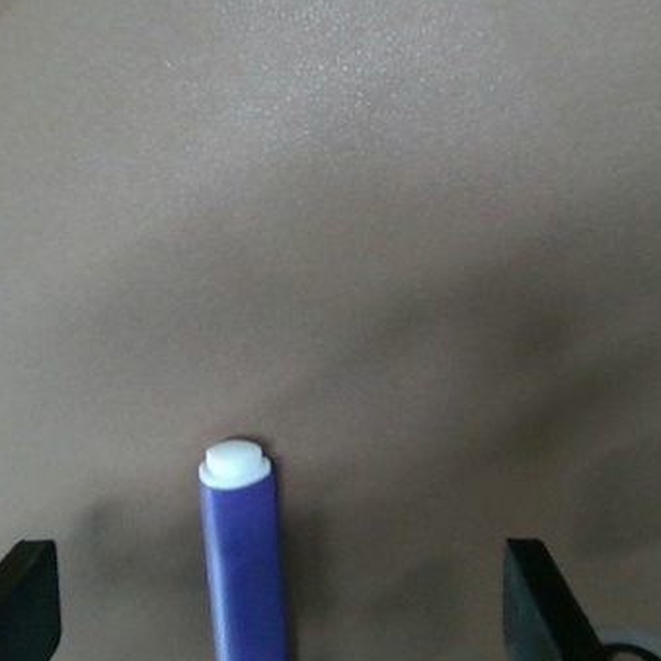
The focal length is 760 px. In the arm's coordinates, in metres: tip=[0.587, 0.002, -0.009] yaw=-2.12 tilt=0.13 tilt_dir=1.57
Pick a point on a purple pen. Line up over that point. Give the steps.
Purple pen: at (238, 482)
Where the gripper would land: (282, 557)
Gap right in the picture ≈ -0.007 m
Gap up in the picture ≈ 0.021 m
Picture right, in the arm's axes = (cos(yaw), sin(yaw)) = (cos(-2.12), sin(-2.12)) = (-0.522, -0.853)
Picture up, in the arm's axes = (-sin(yaw), cos(yaw)) = (0.853, -0.522)
Move = gap right × picture right + gap up × picture up = -0.007 × (-0.522, -0.853) + 0.021 × (0.853, -0.522) = (0.022, -0.005) m
Goal = tip + move = (0.587, 0.002) + (0.022, -0.005) = (0.609, -0.003) m
Length of the move = √(0.022² + (-0.005)²) = 0.023 m
Lined up before the move (within 0.02 m)? 0.023 ≥ 0.02, so no
